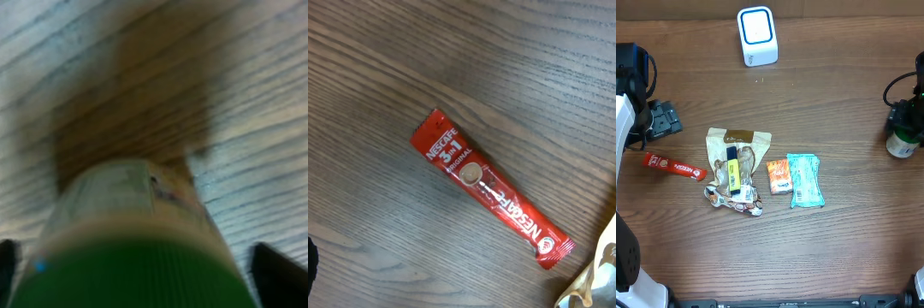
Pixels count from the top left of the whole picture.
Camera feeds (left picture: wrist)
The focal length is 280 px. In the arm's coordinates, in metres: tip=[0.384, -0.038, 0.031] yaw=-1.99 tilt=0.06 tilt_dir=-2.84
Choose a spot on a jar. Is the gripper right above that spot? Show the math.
Jar: at (131, 231)
Spot straight below the gripper: (132, 194)
Gap right in the picture ~ -0.002 m
Gap up in the picture ~ 0.023 m (measured parallel to the ground, though from here the point appears below the landing spot)
Picture right, in the arm's axes = (cos(yaw), sin(yaw)) = (cos(-1.99), sin(-1.99)) = (-0.407, -0.913)
Picture up, in the arm's axes = (-sin(yaw), cos(yaw)) = (0.913, -0.407)
Move = gap right * picture right + gap up * picture up = -0.002 * (-0.407, -0.913) + 0.023 * (0.913, -0.407) = (0.022, -0.008) m
Goal = tip + move = (0.384, -0.038) + (0.022, -0.008) = (0.406, -0.046) m
Length of the move = sqrt(0.022**2 + (-0.008)**2) = 0.023 m
Lined up (within 0.02 m)? 0.023 >= 0.02, so no
